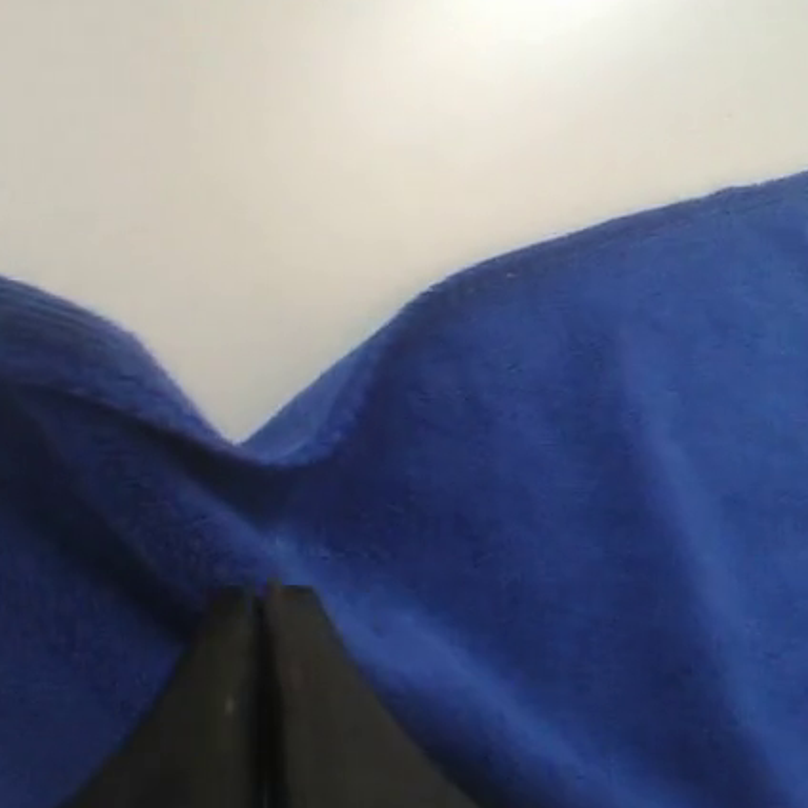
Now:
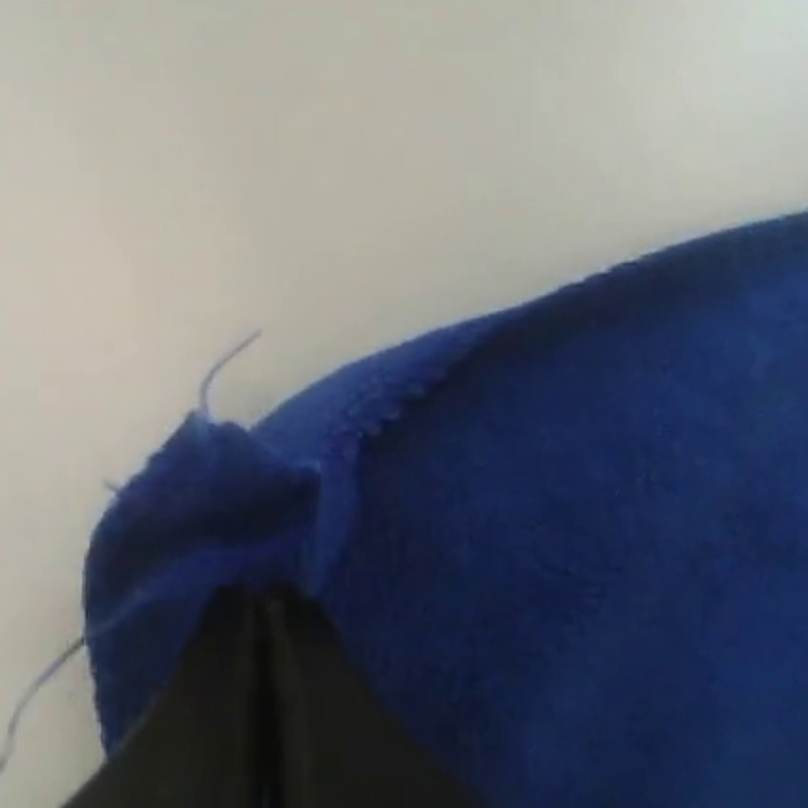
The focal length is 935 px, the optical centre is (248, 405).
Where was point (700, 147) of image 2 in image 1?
[198, 101]
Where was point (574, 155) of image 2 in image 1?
[82, 105]
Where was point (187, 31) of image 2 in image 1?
out of view
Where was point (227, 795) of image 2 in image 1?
on the gripper
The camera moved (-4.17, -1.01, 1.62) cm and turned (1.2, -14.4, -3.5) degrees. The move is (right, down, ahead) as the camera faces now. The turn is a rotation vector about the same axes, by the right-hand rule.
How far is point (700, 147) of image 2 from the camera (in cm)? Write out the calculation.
Match in image 1: (198, 101)
Lens distortion: small
With the camera's turn undone = (198, 101) rotated by (-1.2, 14.4, 3.5) degrees = (453, 121)
Parallax in x = 453 - 700 = -247 px
Pixels from centre = 453 - 248 = 205 px
Depth = (focal length * move right - pixels from centre * move ahead) / parallax = (935 * (-4.17) - 205 * 1.62) / (-247) = (-3898.95 - 332.1) / (-247) = -4231.05 / (-247) = 17.1 cm
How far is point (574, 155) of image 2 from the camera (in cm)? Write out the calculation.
Match in image 1: (82, 105)
Lens distortion: small
With the camera's turn undone = (82, 105) rotated by (-1.2, 14.4, 3.5) degrees = (337, 127)
Parallax in x = 337 - 574 = -237 px
Pixels from centre = 337 - 248 = 89 px
Depth = (focal length * move right - pixels from centre * move ahead) / parallax = (935 * (-4.17) - 89 * 1.62) / (-237) = (-3898.95 - 144.18) / (-237) = -4043.13 / (-237) = 17.1 cm
